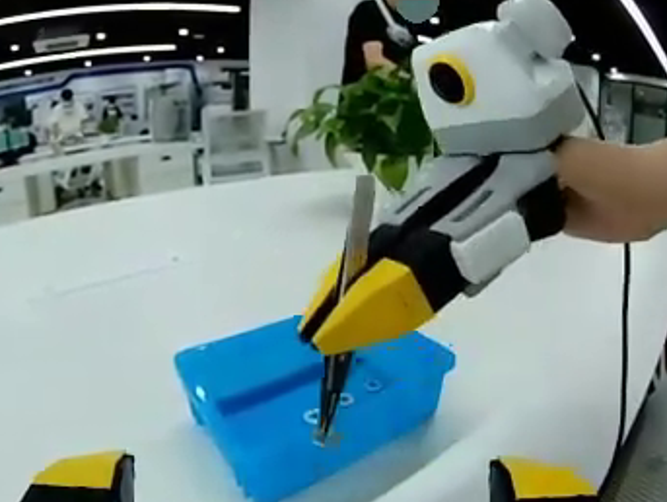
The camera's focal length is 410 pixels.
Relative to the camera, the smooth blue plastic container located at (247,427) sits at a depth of 27 centimetres.
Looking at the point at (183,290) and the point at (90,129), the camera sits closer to the point at (183,290).
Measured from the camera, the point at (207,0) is 399 centimetres away.
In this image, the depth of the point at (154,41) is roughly 438 centimetres.
